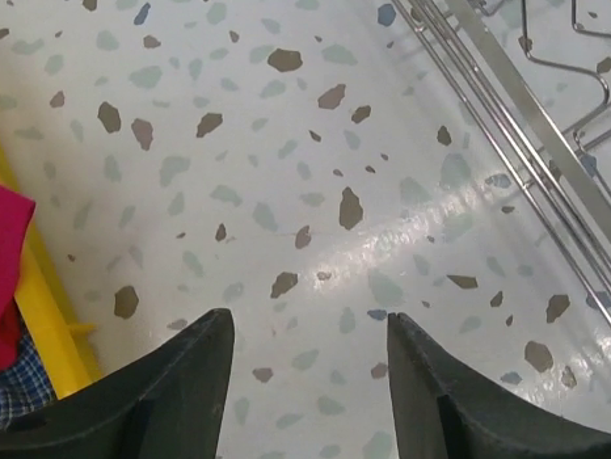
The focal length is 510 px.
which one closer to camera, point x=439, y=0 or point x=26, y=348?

point x=26, y=348

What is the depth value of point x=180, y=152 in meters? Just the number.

0.314

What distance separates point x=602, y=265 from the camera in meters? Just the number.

0.293

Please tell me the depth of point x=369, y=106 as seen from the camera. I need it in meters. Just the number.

0.314

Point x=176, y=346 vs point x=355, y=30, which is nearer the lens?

point x=176, y=346

